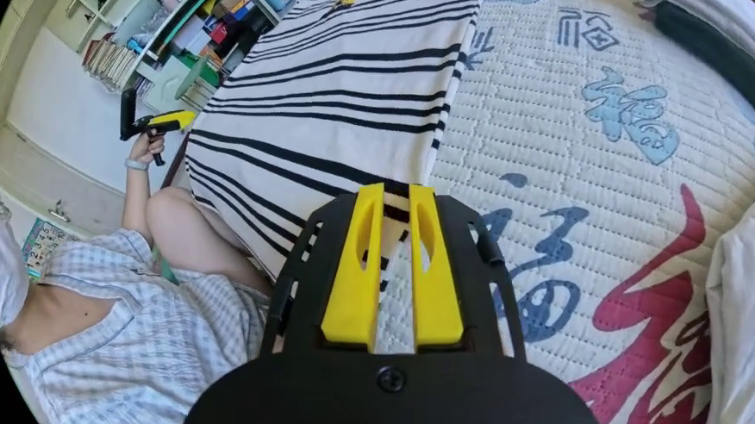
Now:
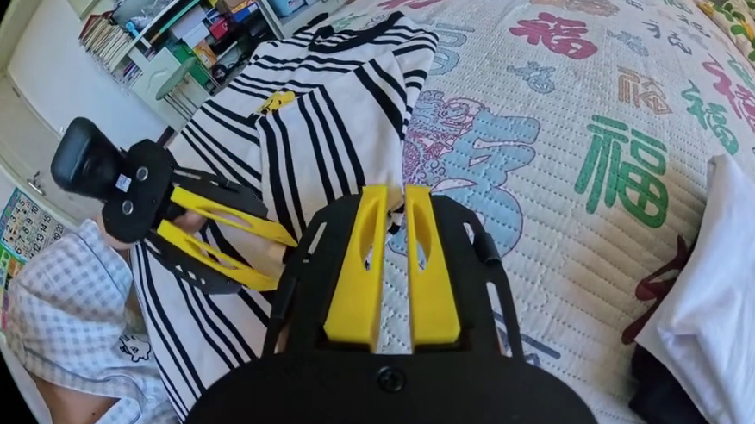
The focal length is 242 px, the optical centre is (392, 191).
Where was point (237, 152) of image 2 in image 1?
[323, 29]
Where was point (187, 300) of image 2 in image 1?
[301, 115]
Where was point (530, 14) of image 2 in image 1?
out of view
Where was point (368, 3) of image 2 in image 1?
out of view
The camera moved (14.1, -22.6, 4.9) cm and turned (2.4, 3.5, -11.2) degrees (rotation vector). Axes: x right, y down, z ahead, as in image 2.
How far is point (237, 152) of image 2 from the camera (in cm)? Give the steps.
Same point in image 1: (323, 29)
Lens distortion: too large to triangulate
Depth ≈ 30.8 cm
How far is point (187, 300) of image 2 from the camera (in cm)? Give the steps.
Same point in image 1: (301, 115)
Lens distortion: too large to triangulate
Depth ≈ 21.0 cm
